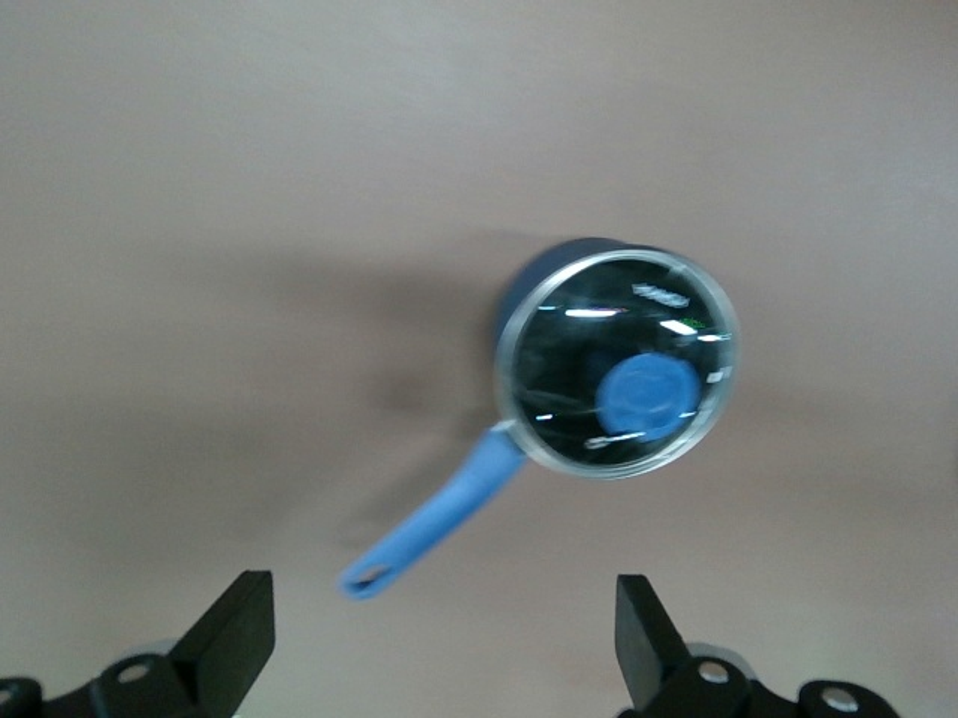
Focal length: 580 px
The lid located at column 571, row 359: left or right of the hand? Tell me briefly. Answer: right
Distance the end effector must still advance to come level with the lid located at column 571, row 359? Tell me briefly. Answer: The lid located at column 571, row 359: 25.1 cm.
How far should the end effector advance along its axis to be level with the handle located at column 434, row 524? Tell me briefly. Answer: Looks like 25.4 cm.
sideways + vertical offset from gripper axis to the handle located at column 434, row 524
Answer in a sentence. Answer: Move 2.6 cm left and 7.6 cm down.
